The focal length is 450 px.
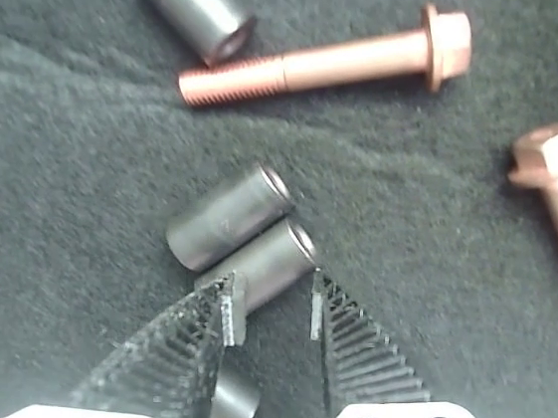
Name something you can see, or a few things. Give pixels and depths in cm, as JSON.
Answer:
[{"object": "grey sleeve", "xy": [260, 267], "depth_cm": 13.9}, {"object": "twin", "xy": [226, 221], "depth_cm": 13.9}, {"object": "bolt", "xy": [334, 62], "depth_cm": 13.1}]

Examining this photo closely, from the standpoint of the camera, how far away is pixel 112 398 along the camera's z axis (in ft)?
0.275

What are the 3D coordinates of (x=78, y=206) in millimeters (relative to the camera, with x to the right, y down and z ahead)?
(-69, -1, 153)

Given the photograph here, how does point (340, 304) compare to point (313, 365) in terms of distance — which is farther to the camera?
point (313, 365)

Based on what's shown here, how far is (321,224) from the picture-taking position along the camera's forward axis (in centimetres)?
14.8

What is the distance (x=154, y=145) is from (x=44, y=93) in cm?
4.1

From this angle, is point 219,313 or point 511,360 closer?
point 219,313

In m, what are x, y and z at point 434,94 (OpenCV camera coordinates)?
(0.046, -0.034, 0.137)

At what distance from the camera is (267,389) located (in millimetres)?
160

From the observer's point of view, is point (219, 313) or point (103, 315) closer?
point (219, 313)

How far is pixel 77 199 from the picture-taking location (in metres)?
0.153

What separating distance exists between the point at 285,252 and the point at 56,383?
0.104 meters

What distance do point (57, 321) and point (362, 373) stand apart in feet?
0.397

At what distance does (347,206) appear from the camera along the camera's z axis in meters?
0.146

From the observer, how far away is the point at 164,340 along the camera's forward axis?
100 millimetres

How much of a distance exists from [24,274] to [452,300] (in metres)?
0.148

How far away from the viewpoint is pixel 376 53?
12.9 cm

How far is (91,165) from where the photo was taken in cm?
15.0
